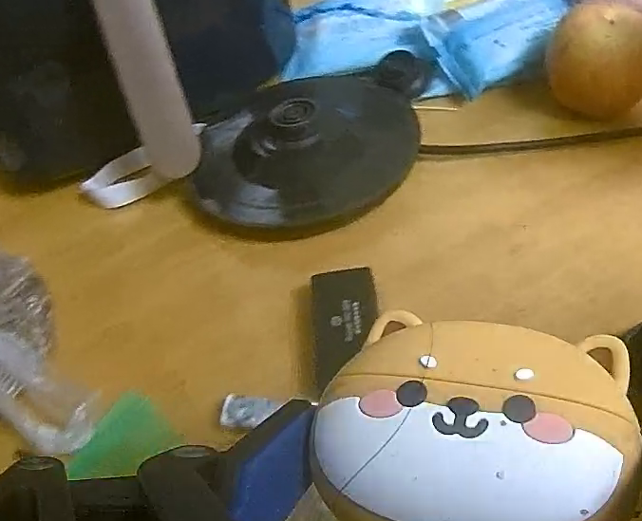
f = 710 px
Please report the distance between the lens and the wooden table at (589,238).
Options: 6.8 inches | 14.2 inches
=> 14.2 inches
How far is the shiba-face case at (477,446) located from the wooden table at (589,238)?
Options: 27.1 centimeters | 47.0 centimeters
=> 27.1 centimeters
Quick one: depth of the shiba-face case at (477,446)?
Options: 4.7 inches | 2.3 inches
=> 4.7 inches
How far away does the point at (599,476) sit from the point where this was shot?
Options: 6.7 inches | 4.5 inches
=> 4.5 inches
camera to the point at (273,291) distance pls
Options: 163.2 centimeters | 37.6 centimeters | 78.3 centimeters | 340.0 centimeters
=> 37.6 centimeters
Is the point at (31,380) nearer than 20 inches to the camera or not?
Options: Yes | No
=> Yes
